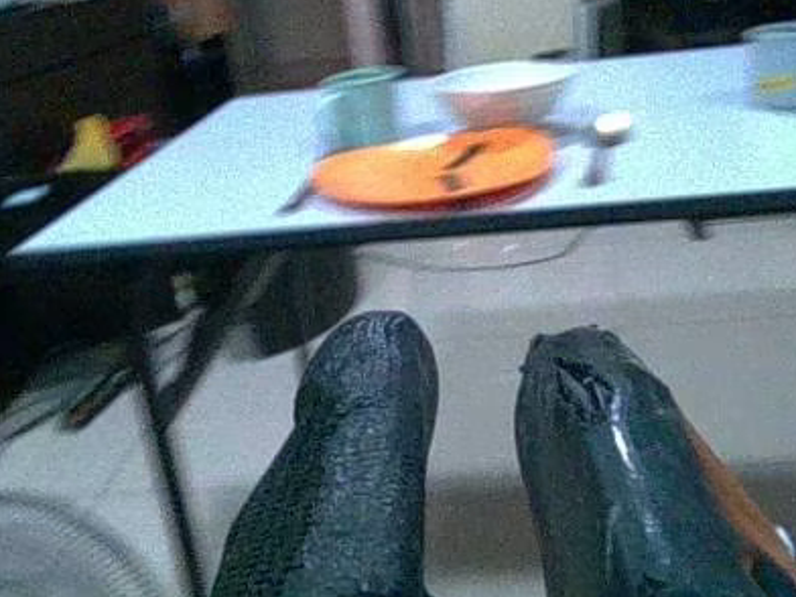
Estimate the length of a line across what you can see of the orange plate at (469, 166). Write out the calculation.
Real size ≈ 21.6 cm
Endpoints: (319, 191), (551, 153)
Apparent size = √((551 - 319)² + (191 - 153)²) = 235 px
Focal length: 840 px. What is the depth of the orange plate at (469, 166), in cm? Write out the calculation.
Depth = focal length · real size / apparent size = 840 · 21.6 / 235 = 77.2 cm
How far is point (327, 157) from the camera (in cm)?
87.2
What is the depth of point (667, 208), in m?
0.676
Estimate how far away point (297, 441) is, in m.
0.074
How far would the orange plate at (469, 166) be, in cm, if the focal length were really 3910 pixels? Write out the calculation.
Depth = focal length · real size / apparent size = 3910 · 21.6 / 235 = 359.4 cm
